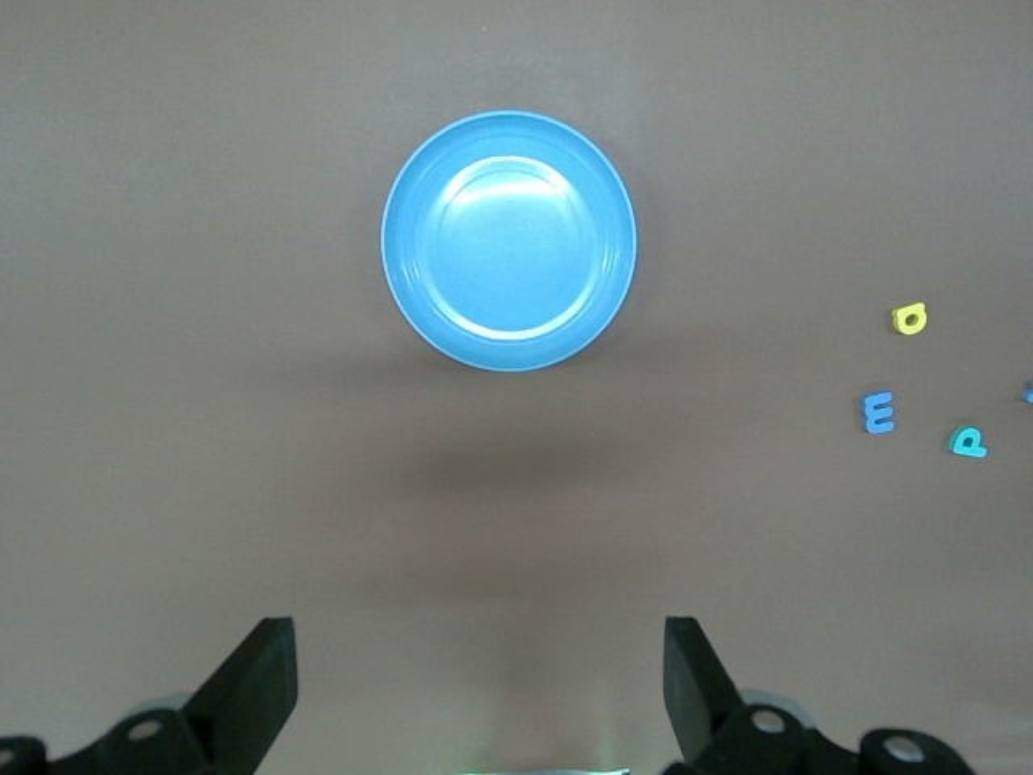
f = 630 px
Measure the width of the blue plate from the image. (in centimeters)
19.7 cm
I'd like the distance from the camera to the blue plate. (in centimeters)
49.9 cm
